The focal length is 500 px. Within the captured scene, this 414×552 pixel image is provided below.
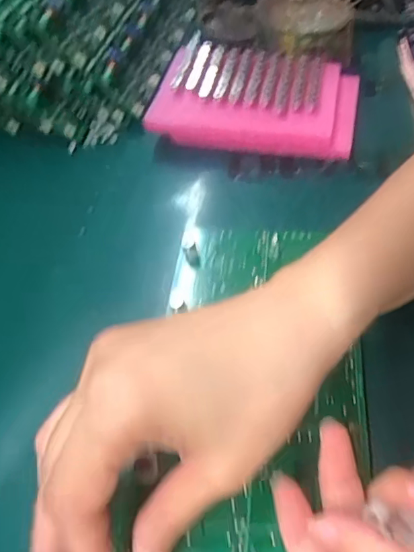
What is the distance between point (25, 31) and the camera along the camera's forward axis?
40.4cm

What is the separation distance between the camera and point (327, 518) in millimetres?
167

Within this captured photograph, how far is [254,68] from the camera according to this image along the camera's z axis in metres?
0.428

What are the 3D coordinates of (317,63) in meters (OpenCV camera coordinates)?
(0.101, -0.183, 0.436)

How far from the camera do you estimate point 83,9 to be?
0.442 metres

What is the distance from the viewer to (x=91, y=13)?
0.448 meters

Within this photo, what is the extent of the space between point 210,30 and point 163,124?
18.5 centimetres

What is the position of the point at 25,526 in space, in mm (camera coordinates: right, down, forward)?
(-74, 109, 226)

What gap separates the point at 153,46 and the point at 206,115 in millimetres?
134

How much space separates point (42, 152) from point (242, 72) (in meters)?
0.171

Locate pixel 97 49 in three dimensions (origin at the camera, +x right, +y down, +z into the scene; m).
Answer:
(-0.079, -0.176, 0.433)

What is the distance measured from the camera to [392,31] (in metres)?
0.529

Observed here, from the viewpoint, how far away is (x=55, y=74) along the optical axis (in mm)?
417

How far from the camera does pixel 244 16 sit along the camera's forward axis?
52.2cm

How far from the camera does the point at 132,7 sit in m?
0.490
